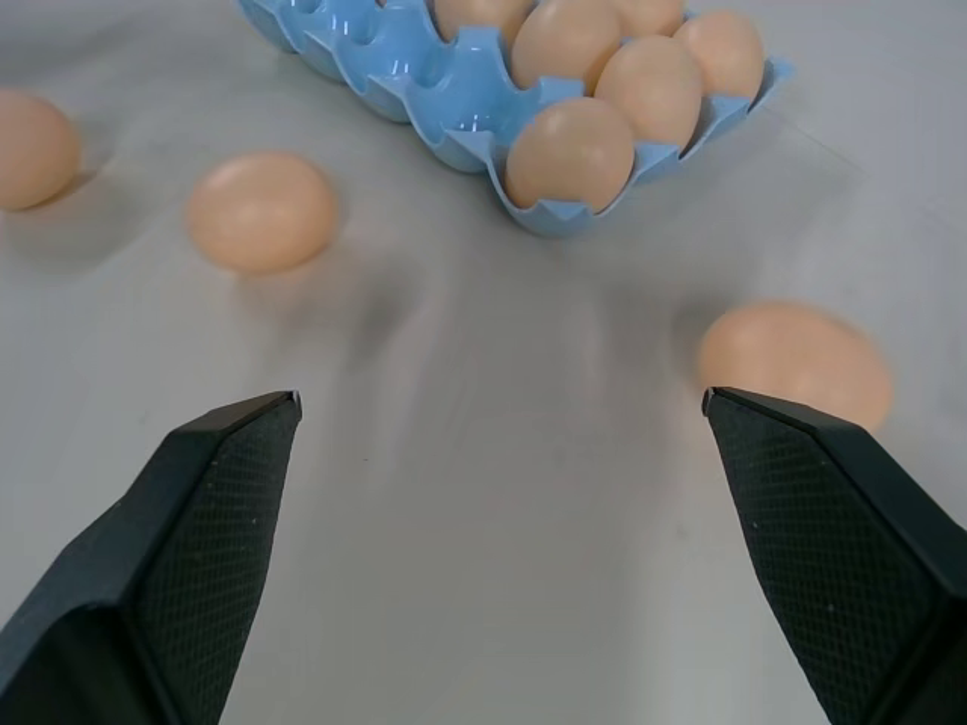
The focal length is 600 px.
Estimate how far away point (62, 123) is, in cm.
22.3
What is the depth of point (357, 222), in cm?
23.5
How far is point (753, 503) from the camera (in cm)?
8.8
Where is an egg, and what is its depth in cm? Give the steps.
Location: (787, 351)
Edge pixels: (707, 333), (891, 381)
Size in pixels = sqrt((891 - 707)^2 + (381 - 333)^2) = 190 px
Real size: about 5.3 cm
Distance from the camera = focal length * real size / size in pixels = 600 * 5.3 / 190 = 16.7 cm
